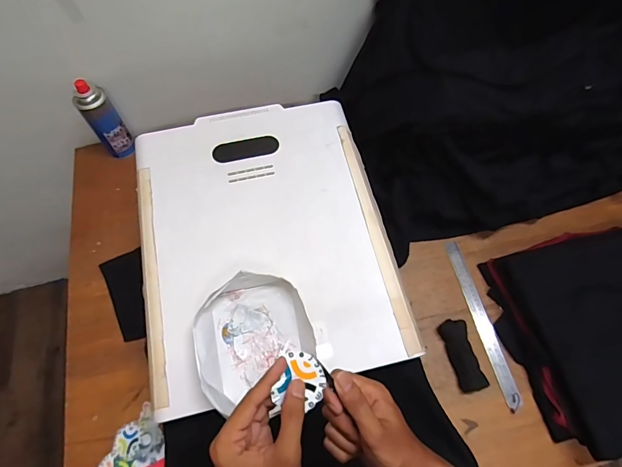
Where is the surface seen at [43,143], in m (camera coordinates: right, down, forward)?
(-1.152, -0.388, 1.639)

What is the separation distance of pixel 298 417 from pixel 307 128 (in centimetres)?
52.2

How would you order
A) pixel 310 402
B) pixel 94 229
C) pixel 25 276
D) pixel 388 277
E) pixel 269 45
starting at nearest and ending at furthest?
pixel 310 402, pixel 388 277, pixel 94 229, pixel 269 45, pixel 25 276

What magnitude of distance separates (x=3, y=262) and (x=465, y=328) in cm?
178.1

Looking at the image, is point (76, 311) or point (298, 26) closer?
point (76, 311)

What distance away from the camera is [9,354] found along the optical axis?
1491 mm

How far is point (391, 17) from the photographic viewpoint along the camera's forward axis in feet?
2.239

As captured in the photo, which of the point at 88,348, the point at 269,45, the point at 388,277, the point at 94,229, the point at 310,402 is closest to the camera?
the point at 310,402

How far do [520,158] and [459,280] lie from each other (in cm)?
26.4

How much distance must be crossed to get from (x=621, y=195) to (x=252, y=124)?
820mm

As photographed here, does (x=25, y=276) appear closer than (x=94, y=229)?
No

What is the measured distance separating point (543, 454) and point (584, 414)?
100 mm

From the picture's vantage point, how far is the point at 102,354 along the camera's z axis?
2.332 ft

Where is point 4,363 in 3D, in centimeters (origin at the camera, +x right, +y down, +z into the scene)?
(-119.2, 50.7, 147.8)

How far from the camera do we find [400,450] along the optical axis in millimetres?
356

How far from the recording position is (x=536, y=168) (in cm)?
74.1

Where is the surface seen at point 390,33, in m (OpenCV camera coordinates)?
(0.143, -0.360, 0.683)

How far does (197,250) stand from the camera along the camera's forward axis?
62.7 centimetres

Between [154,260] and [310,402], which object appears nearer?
[310,402]

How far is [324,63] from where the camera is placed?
928 millimetres

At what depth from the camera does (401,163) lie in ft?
2.460

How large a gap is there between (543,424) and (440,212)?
415 millimetres

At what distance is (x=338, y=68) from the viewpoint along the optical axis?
928 millimetres
